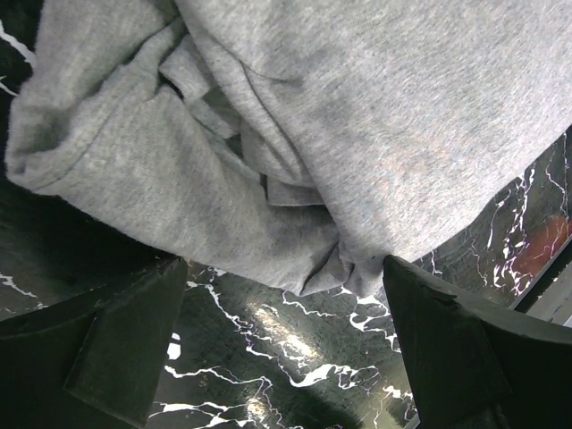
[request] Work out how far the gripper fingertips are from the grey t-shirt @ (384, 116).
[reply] around 7.1 cm
